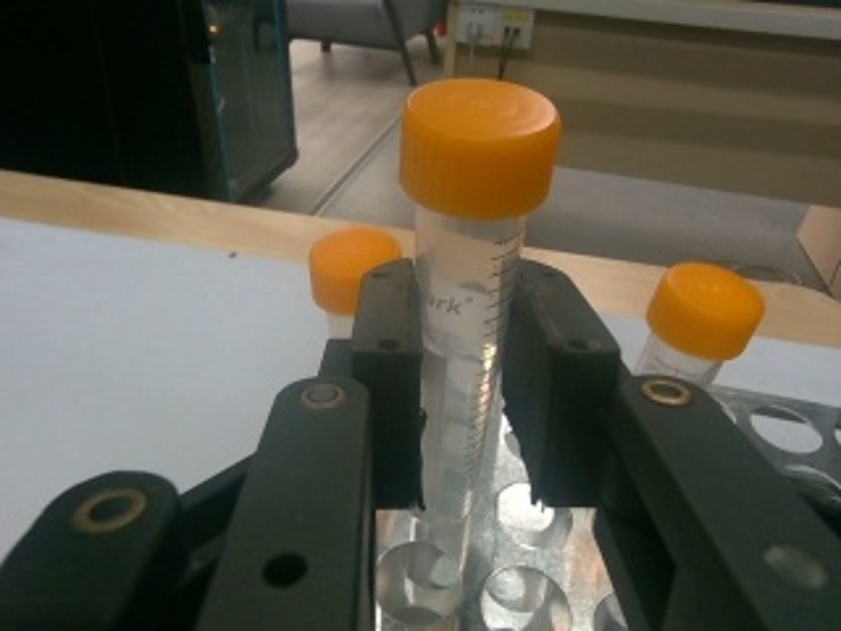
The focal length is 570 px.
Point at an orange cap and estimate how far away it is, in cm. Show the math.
Pixel: (479, 124)
Endpoints: (400, 148), (555, 148)
Apparent size = 555 - 400 = 155 px
Real size: about 1.8 cm
Depth = focal length * real size / apparent size = 570 * 1.8 / 155 = 6.6 cm
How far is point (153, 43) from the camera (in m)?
1.24
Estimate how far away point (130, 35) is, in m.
1.21
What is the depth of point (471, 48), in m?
1.33
